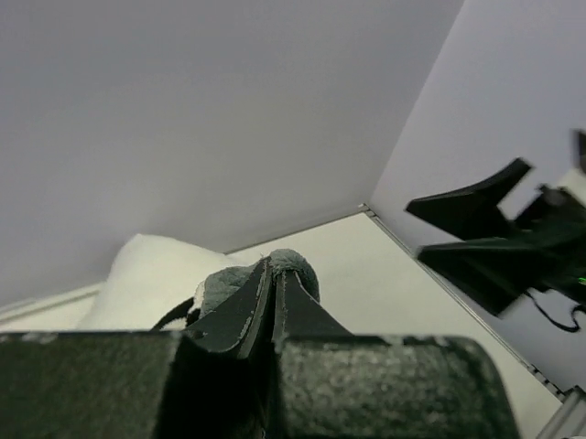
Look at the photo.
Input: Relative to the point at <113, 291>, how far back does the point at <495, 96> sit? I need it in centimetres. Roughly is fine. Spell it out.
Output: twenty-three centimetres
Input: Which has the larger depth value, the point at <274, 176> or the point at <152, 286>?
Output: the point at <274, 176>
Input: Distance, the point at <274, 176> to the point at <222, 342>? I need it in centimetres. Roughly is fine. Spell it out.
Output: eighty-one centimetres
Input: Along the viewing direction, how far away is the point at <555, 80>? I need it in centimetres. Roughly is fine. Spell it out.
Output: seventy-four centimetres
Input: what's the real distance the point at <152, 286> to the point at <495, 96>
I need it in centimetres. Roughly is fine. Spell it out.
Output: eighty-five centimetres
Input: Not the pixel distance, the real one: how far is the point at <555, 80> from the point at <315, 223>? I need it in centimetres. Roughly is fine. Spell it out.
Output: sixty-eight centimetres
